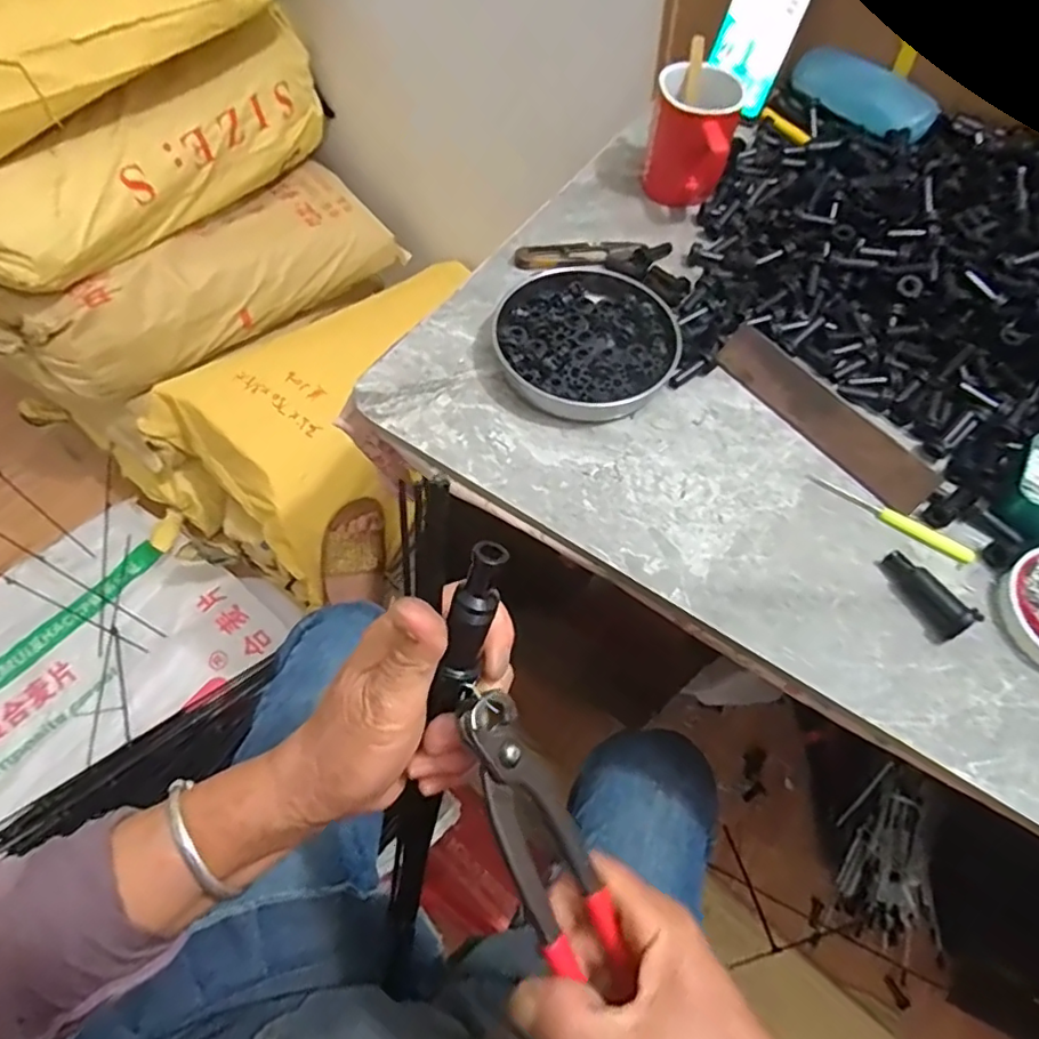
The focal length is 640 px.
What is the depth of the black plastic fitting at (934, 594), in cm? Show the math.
Edges: (894, 551), (962, 633)
True size parallel to the image plane ≈ 6.8 cm
Apparent size = √((962 − 894)² + (633 − 551)²) = 107 px
Distance from the camera = focal length × true size / apparent size = 640 × 6.8 / 107 = 40.7 cm
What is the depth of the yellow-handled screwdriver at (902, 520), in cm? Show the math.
Edges: (810, 476), (975, 561)
True size parallel to the image plane ≈ 12.9 cm
Apparent size = √((975 − 810)² + (561 − 476)²) = 186 px
Distance from the camera = focal length × true size / apparent size = 640 × 12.9 / 186 = 44.4 cm
